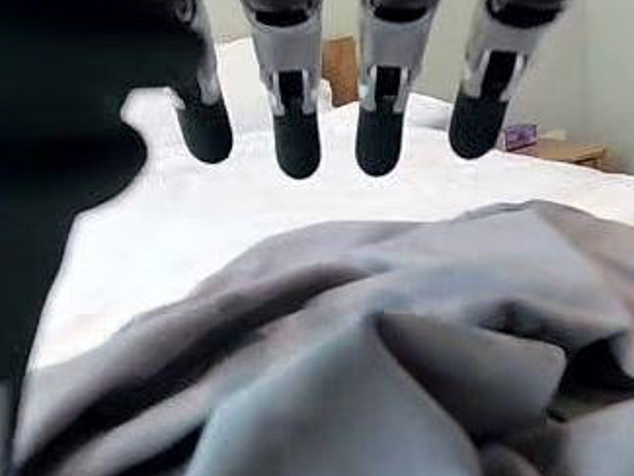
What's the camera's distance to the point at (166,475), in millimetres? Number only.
110
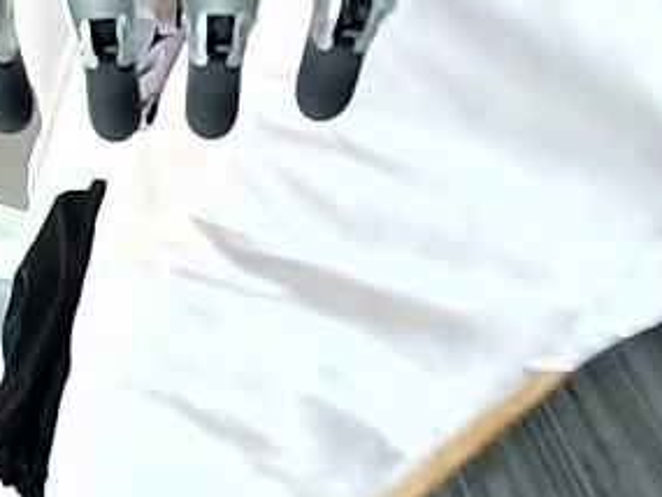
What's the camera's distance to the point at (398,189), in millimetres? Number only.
387
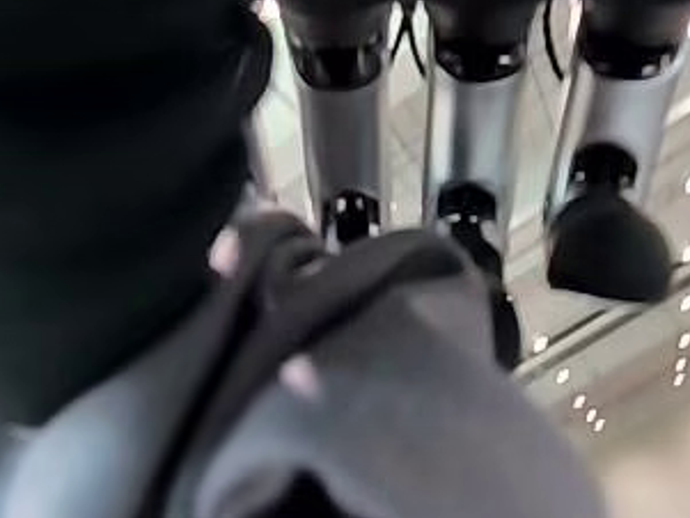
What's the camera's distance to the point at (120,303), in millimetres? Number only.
68
